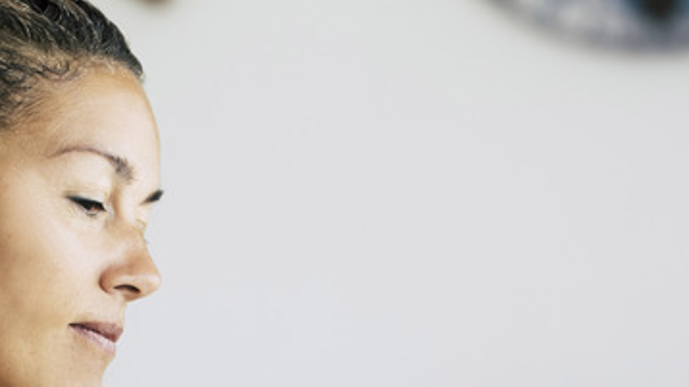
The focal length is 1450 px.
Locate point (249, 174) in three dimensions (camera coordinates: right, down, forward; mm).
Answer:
(-167, -34, 2532)

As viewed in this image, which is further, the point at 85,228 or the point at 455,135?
the point at 455,135

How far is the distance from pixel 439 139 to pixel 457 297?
276 mm

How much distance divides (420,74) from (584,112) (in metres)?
0.29

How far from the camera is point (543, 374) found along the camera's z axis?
2487 millimetres

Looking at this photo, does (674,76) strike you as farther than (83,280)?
Yes

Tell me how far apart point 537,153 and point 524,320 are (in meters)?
0.29

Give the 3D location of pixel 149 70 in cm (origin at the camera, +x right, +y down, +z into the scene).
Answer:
(-34, -22, 255)

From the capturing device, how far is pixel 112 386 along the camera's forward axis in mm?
2495

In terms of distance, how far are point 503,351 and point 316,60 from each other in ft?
1.97

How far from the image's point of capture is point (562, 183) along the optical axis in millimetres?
2524

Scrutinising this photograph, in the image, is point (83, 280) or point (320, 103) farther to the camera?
point (320, 103)

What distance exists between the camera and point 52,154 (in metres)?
1.00

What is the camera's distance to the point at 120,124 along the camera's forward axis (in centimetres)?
103

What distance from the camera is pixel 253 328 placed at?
2507mm

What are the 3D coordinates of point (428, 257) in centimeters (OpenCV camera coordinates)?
(14, 11, 251)

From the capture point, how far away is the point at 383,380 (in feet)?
8.16

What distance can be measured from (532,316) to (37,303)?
1614 mm

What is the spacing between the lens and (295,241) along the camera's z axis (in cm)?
252

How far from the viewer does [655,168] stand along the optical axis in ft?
8.26

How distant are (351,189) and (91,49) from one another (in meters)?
1.48
